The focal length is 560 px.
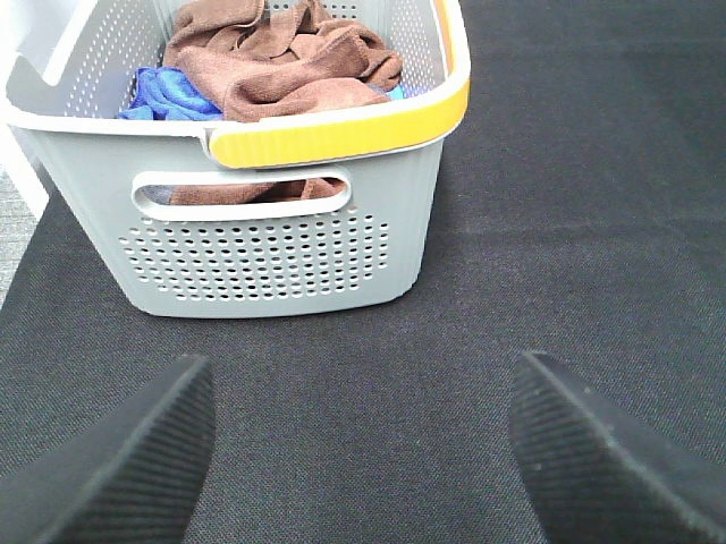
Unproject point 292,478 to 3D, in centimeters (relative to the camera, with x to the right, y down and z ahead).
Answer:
(-4.3, 14.5, 35.3)

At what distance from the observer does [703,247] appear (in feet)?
1.55

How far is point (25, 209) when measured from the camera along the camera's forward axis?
1.806 feet

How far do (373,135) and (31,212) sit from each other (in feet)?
1.40

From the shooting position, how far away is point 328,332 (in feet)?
1.38

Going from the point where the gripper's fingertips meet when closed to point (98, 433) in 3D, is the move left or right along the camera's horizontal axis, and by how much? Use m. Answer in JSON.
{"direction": "left", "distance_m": 0.039}

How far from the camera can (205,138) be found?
269 millimetres

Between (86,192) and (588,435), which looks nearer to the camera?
(588,435)

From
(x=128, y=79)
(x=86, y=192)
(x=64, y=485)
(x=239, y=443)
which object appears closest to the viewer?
(x=64, y=485)

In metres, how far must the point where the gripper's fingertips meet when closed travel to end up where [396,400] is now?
0.28

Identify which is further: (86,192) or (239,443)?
(239,443)

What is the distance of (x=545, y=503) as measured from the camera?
0.10 metres

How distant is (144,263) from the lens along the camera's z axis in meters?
0.36

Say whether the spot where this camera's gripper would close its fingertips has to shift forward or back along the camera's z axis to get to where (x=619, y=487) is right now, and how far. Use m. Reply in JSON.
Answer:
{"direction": "back", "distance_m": 0.044}

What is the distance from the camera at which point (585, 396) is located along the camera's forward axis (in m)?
0.10

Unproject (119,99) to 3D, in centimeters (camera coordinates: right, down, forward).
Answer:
(-19.9, -12.3, 46.7)

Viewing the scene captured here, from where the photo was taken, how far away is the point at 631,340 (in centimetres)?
41.7

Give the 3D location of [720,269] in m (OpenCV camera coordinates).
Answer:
(0.293, 0.018, 0.460)

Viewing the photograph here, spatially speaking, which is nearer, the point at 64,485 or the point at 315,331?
the point at 64,485

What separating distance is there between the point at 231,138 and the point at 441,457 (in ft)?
0.78

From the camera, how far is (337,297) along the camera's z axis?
41.1 cm

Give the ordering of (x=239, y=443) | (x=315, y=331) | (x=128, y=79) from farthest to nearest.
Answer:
(x=128, y=79) > (x=315, y=331) > (x=239, y=443)

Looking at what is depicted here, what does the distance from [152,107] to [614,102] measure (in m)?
0.47

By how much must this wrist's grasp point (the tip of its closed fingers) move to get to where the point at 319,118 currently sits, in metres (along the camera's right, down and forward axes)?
(-0.020, -0.094, 0.149)

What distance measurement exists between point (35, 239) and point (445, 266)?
0.35 m

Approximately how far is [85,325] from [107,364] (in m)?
0.04

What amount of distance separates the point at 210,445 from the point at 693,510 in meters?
0.09
